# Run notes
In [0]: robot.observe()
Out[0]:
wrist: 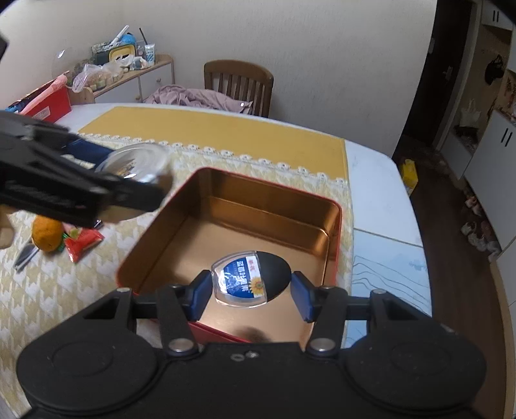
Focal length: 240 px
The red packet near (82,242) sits 25.5 centimetres from the camera.
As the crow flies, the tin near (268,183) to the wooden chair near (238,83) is 101.6 centimetres.
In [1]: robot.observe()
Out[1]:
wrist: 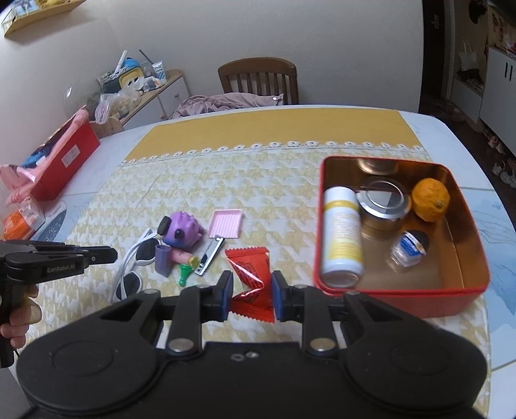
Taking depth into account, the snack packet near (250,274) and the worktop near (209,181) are 29.5 centimetres apart.
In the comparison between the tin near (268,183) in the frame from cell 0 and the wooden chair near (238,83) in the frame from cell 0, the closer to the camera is the tin.
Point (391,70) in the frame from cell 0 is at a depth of 83.8 centimetres.
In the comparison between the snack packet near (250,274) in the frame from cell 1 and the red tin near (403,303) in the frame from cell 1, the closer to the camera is the snack packet.
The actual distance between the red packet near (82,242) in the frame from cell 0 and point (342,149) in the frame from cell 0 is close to 50.4 centimetres.
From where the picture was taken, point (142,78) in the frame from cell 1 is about 94.4 centimetres away.
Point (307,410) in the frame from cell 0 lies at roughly 3.6 centimetres from the camera.
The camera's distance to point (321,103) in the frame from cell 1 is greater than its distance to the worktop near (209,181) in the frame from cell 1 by 73.0 centimetres.
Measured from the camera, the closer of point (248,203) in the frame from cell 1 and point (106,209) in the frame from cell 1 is point (248,203) in the frame from cell 1.
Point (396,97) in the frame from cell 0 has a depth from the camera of 92.2 centimetres.
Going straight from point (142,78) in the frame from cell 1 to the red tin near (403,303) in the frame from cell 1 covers 128.4 centimetres.
